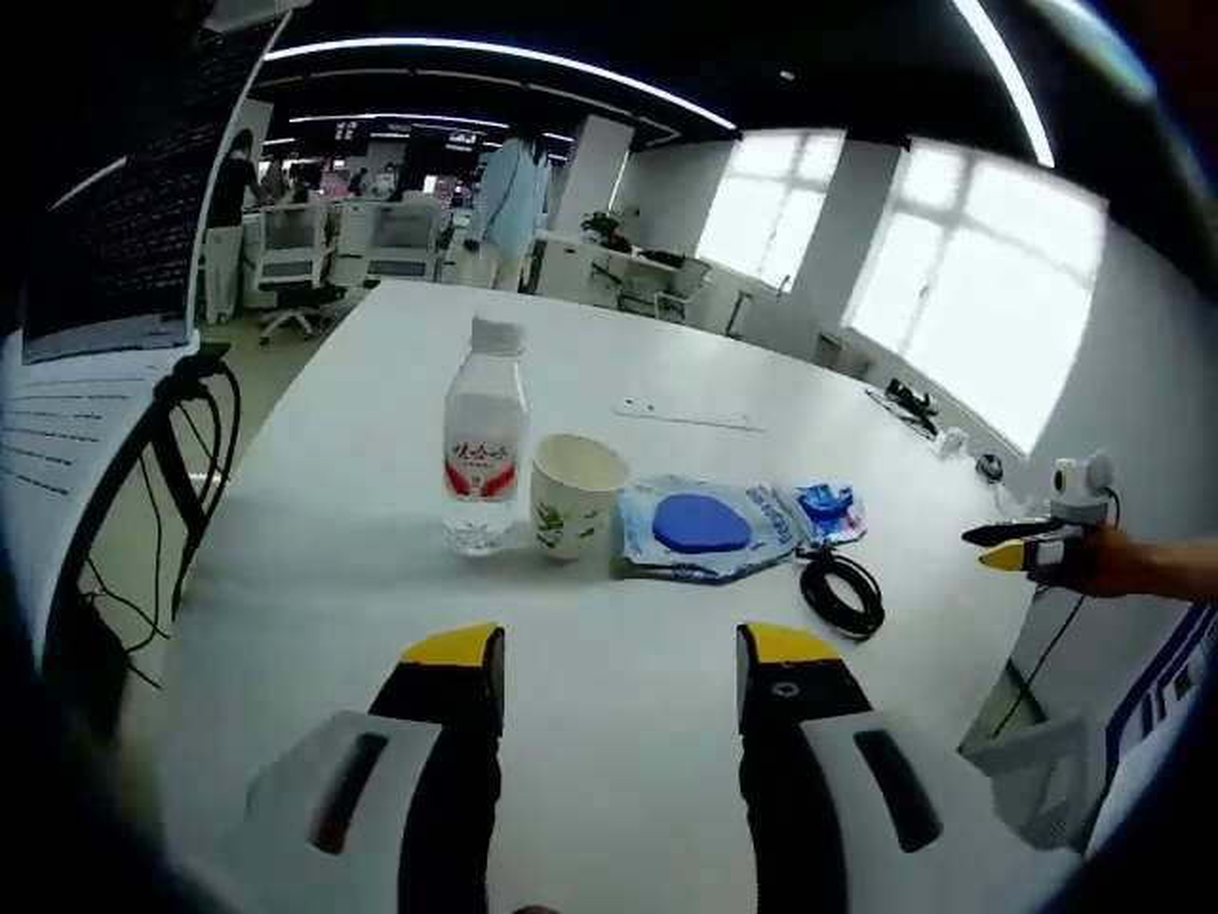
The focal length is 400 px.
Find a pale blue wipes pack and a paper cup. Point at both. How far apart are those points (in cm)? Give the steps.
Pale blue wipes pack: pixel (695, 532), depth ≈ 36.6 cm
Paper cup: pixel (564, 528), depth ≈ 28.2 cm
Gap in the image plane ≈ 11.2 cm
Depth gap = 36.6 - 28.2 = 8.4 cm
Distance = √(gap in the image plane² + depth gap²) = √(11.2² + 8.4²) = 14.0 cm
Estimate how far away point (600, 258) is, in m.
3.140
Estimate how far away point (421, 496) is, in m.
0.314
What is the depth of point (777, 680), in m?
0.078
